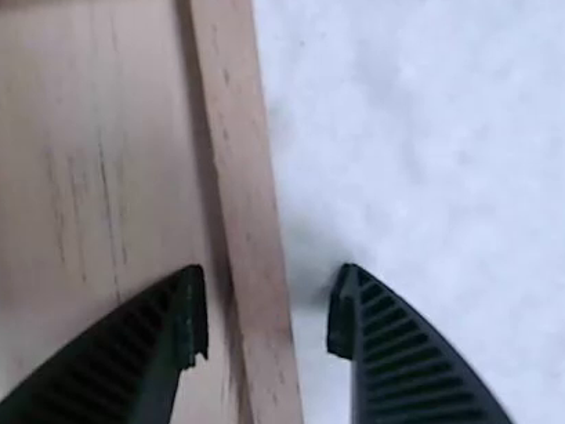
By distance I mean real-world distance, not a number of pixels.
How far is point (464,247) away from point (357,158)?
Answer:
2.9 cm.
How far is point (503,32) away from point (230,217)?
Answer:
5.9 cm.
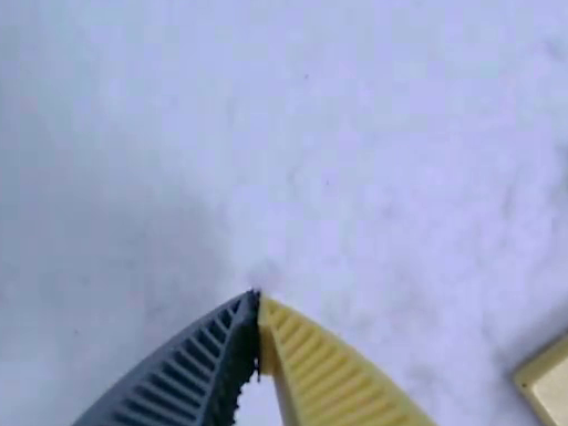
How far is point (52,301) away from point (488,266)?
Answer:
13.2 cm.
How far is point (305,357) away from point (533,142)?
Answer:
10.2 cm.
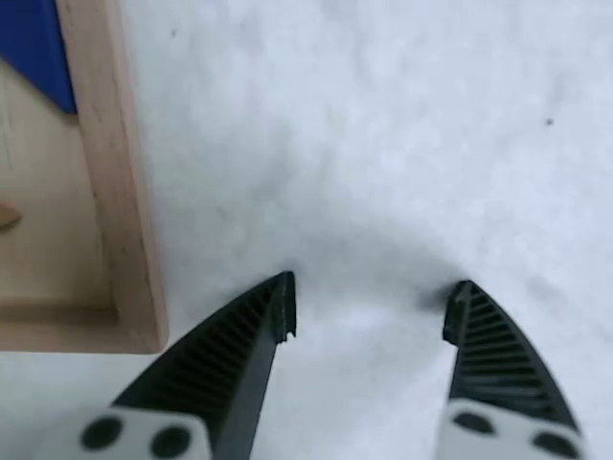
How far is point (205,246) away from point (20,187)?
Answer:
4.8 cm.
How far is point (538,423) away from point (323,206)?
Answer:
6.5 cm.
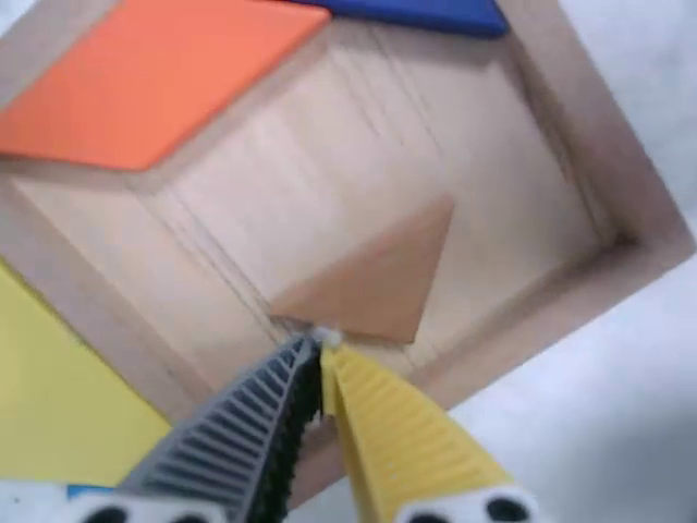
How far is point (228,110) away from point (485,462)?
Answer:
8.7 cm.
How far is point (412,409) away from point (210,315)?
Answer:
5.3 cm.
